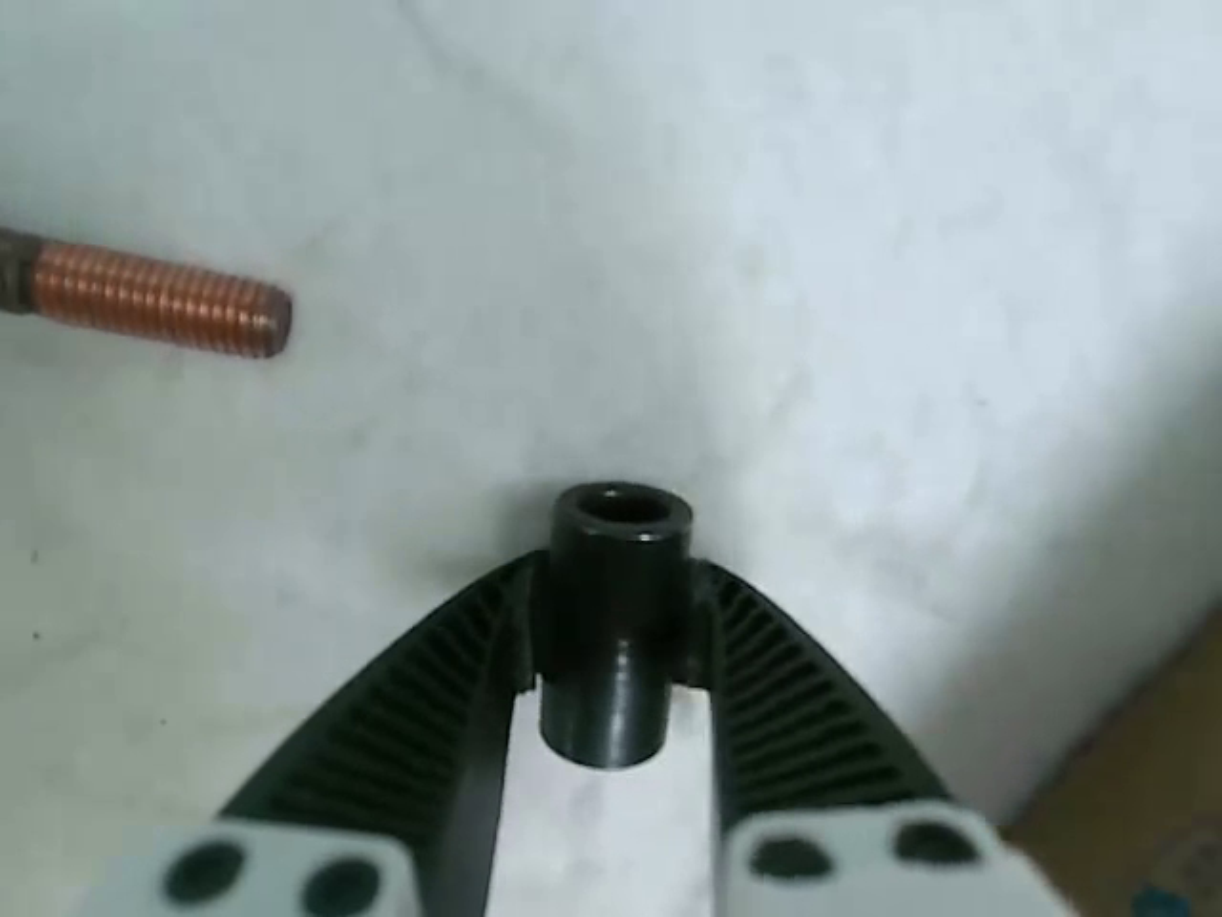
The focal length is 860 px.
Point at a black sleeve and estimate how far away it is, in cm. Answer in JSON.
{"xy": [613, 623], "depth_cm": 11.8}
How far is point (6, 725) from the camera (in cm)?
13.3
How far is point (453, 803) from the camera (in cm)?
8.7
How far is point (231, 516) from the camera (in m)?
0.124
